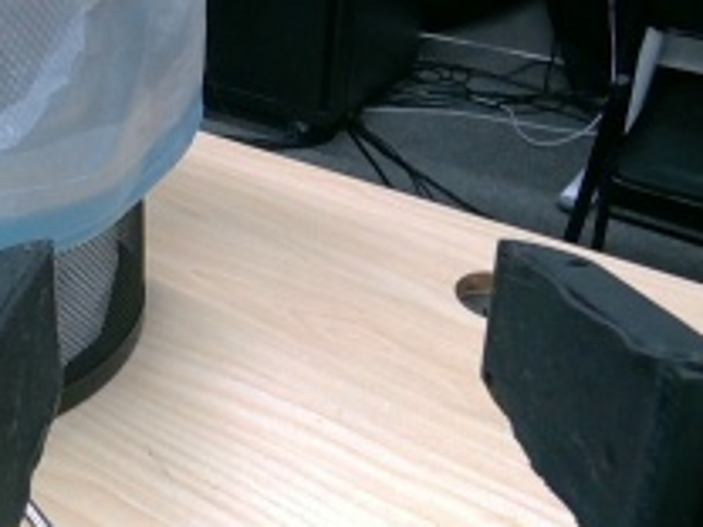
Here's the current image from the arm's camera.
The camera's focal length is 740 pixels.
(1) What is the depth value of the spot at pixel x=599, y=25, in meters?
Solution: 2.219
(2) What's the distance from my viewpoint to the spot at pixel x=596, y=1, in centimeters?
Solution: 218.7
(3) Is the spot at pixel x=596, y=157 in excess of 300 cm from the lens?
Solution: Nope.
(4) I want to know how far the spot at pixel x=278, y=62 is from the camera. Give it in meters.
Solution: 1.903
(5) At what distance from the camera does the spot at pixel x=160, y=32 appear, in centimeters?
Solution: 28.4
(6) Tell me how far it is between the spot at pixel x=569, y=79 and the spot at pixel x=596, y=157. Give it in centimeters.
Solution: 126.6
